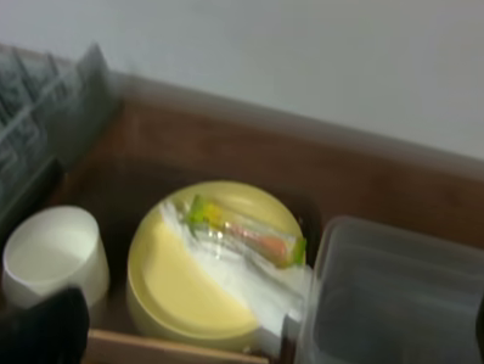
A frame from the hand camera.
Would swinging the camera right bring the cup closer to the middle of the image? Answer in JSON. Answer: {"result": "no"}
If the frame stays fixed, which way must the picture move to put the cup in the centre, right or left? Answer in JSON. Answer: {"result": "right"}
